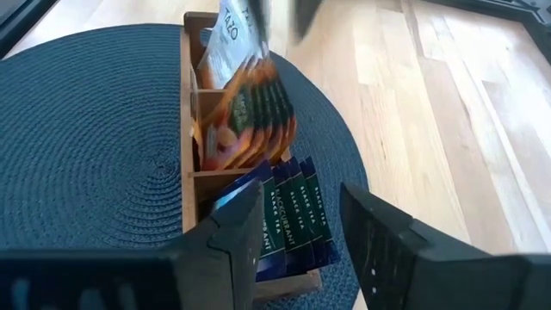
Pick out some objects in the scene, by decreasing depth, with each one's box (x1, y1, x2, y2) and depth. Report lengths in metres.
round blue woven placemat: [0, 25, 367, 309]; 0.253 m
wooden tea box: [180, 12, 322, 301]; 0.218 m
orange tea packet: [202, 82, 255, 170]; 0.203 m
dark blue tea packet: [300, 157, 340, 264]; 0.180 m
dark blue tea packet: [286, 157, 329, 268]; 0.172 m
dark blue tea packet: [273, 164, 315, 276]; 0.160 m
dark blue tea packet: [214, 161, 287, 282]; 0.154 m

